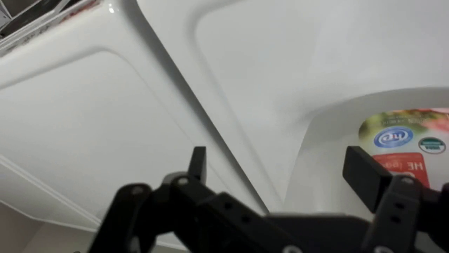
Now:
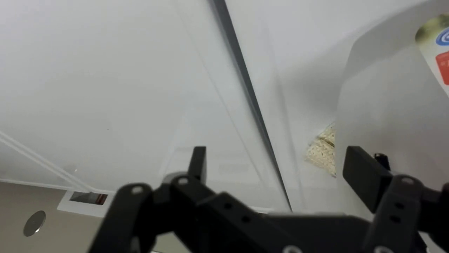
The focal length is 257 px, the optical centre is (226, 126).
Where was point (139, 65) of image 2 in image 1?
[144, 144]
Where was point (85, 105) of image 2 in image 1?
[107, 169]
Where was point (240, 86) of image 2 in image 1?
[229, 162]
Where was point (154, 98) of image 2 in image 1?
[160, 167]
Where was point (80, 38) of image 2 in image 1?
[98, 124]
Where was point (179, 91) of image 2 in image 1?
[179, 163]
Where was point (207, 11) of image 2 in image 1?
[189, 111]
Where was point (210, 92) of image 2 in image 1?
hidden
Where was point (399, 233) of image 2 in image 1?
on the gripper
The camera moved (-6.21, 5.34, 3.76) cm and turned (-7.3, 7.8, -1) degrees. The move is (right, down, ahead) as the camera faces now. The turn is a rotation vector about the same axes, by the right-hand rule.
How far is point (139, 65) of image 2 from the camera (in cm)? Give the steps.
Match in image 1: (144, 144)
Lens distortion: small
With the camera's turn undone = (144, 144) rotated by (7.3, -7.8, 1) degrees = (103, 109)
Disparity in y = 109 − 65 = 44 px
Pixels from centre = 109 − 126 = -17 px
Depth = (focal length × move down − pixels from centre × move ahead) / disparity = (257 × 5.34 − (-17) × 3.76) / 44 = (1372.38 − (-63.92)) / 44 = 1436.3 / 44 = 32.6 cm
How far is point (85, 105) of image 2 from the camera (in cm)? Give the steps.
Match in image 1: (107, 169)
Lens distortion: small
With the camera's turn undone = (107, 169) rotated by (7.3, -7.8, 1) degrees = (63, 135)
Disparity in y = 135 − 105 = 30 px
Pixels from centre = 135 − 126 = 9 px
Depth = (focal length × move down − pixels from centre × move ahead) / disparity = (257 × 5.34 − 9 × 3.76) / 30 = (1372.38 − 33.84) / 30 = 1338.54 / 30 = 44.6 cm
